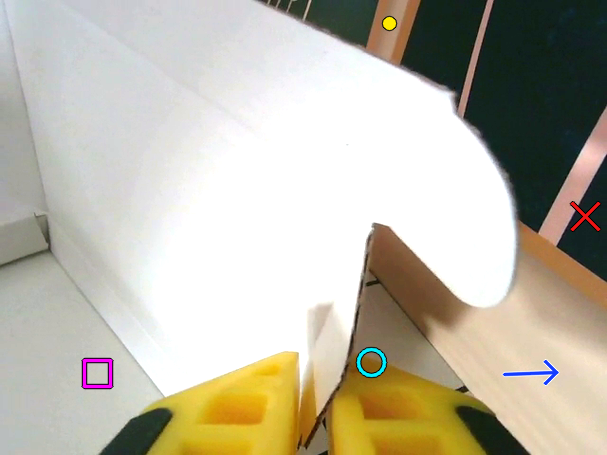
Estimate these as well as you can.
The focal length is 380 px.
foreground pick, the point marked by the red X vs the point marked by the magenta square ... The point marked by the red X.
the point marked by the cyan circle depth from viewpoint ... 8.1 cm.
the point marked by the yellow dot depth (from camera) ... 26.1 cm.
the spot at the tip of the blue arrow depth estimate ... 18.8 cm.
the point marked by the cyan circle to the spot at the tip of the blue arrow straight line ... 16.2 cm.
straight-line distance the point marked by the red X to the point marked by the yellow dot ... 18.1 cm.
